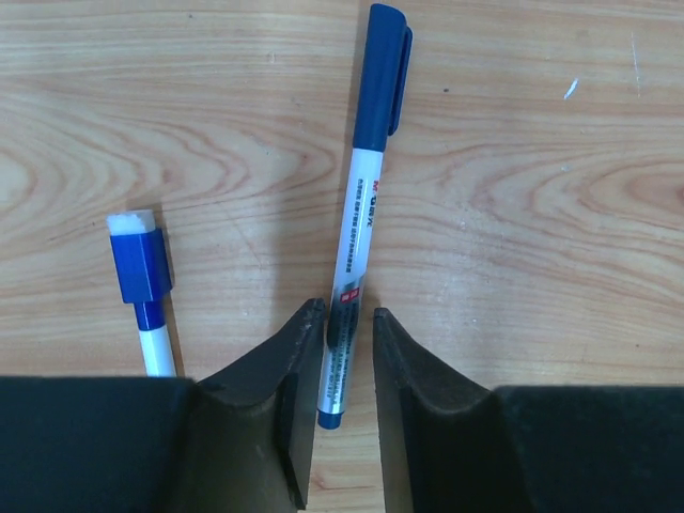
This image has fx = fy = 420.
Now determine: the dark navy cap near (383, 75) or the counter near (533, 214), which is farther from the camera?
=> The counter.
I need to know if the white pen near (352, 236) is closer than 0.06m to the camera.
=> No.
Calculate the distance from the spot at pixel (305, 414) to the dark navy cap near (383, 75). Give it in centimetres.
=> 9.9cm.
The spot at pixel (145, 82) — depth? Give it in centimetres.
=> 13.3cm.
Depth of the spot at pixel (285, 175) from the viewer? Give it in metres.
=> 0.141m.
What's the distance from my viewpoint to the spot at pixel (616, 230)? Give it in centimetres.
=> 15.0cm.
